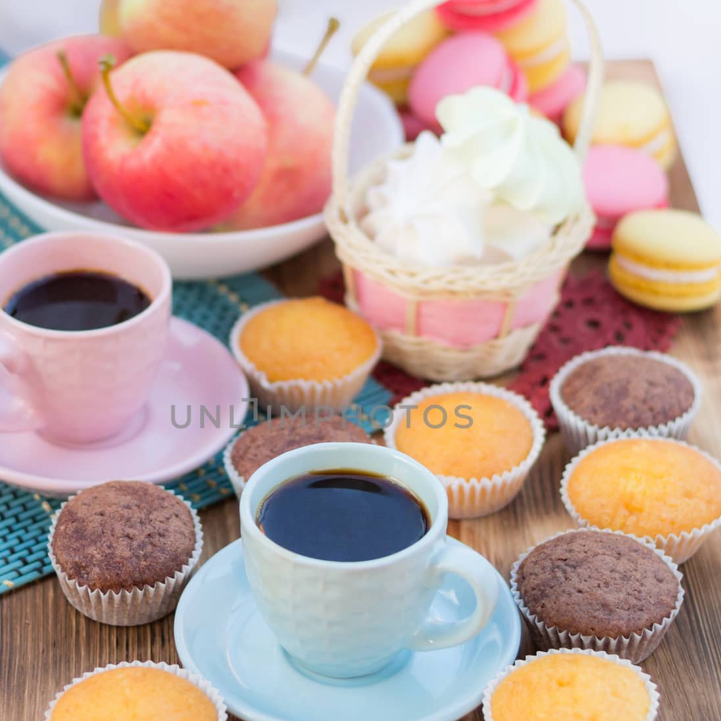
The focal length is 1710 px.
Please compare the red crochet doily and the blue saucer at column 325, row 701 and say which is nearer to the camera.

Should be the blue saucer.

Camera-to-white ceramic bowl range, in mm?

It's roughly 732 mm from the lens.

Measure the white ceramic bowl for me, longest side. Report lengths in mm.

close to 176 mm

